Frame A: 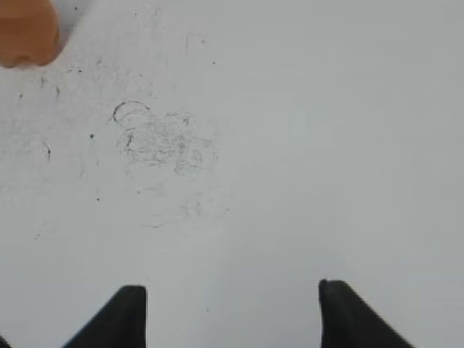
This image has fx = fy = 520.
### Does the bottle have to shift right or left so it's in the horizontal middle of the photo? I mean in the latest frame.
Right

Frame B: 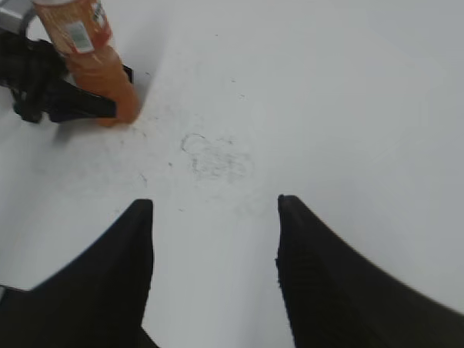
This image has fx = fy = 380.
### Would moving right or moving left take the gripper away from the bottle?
Right

